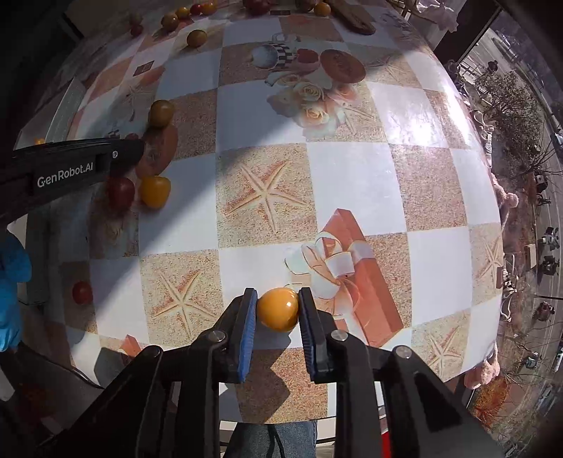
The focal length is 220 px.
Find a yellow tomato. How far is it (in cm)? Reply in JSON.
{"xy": [277, 309], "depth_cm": 10.6}
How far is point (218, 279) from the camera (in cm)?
13.0
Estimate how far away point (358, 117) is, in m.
0.135
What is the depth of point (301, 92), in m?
0.138
